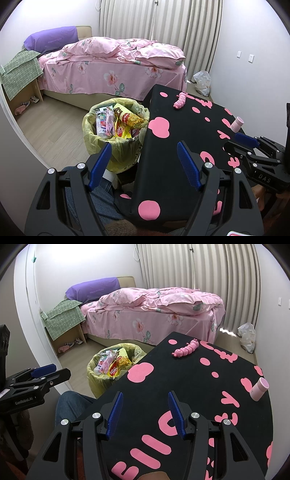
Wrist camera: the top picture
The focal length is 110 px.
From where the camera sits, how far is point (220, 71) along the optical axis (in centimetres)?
141.8

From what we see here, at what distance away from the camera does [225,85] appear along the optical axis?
4.000ft

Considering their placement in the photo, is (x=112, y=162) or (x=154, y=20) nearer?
(x=112, y=162)

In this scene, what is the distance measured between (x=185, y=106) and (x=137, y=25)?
7.830 feet

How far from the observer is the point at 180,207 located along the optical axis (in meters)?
0.154

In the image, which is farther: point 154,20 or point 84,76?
point 154,20

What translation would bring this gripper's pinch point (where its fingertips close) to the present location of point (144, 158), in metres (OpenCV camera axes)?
(0.002, 0.061, 0.111)

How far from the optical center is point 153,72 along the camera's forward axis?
65.2cm

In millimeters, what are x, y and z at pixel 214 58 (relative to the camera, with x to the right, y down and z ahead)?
(1437, -1148, 1703)

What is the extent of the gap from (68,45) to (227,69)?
1.969m

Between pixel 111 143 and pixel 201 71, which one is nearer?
pixel 111 143

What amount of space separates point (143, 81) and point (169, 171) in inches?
23.61

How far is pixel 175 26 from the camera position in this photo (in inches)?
64.66

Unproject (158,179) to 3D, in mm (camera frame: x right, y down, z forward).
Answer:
(31, 133, 202)

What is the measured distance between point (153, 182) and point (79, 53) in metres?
0.982

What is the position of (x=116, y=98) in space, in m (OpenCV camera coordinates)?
(-0.111, -0.071, 0.442)

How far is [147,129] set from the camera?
12.47 inches

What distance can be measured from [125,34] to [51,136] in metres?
2.440

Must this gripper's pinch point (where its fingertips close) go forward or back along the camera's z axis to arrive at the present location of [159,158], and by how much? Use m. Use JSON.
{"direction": "forward", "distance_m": 0.115}

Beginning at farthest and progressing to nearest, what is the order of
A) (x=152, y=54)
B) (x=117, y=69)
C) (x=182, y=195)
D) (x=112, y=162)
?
1. (x=117, y=69)
2. (x=152, y=54)
3. (x=112, y=162)
4. (x=182, y=195)

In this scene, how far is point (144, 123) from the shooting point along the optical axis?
1.108 feet

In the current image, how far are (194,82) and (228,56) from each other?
111.2 centimetres

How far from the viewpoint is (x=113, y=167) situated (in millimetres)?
329

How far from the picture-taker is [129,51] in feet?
2.228

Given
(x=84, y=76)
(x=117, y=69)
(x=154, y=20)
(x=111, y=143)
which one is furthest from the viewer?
(x=154, y=20)

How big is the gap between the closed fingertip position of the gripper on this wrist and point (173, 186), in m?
0.143

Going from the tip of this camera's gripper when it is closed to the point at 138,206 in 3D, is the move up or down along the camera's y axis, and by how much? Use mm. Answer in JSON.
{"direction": "down", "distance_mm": 128}
